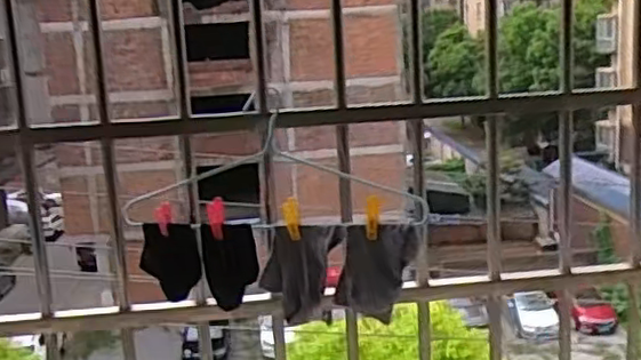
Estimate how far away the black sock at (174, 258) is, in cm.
101.8
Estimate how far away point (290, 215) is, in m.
0.949
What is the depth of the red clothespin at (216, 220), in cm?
100.2
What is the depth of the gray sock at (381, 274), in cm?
93.1
